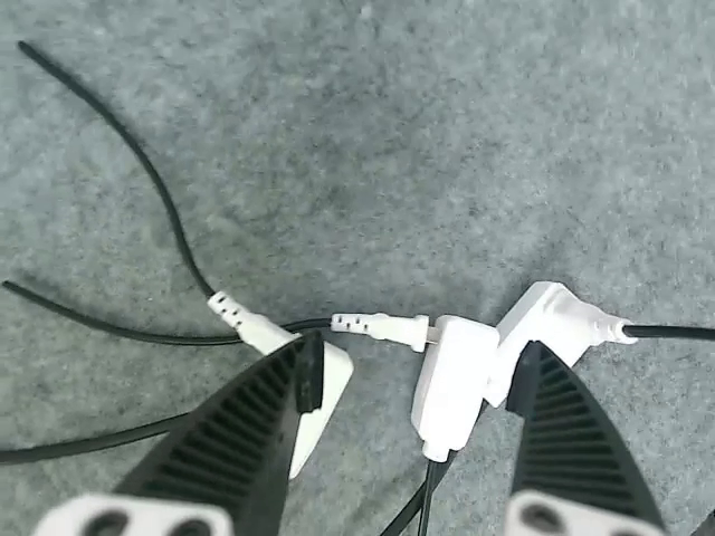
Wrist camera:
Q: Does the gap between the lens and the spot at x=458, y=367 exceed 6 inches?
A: Yes.
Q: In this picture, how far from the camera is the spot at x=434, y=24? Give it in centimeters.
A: 22.6 centimeters.
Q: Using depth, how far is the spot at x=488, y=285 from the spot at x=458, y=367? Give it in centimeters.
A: 4.9 centimeters.
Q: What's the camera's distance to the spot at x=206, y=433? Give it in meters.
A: 0.091 meters.
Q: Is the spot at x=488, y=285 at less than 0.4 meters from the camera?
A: Yes.
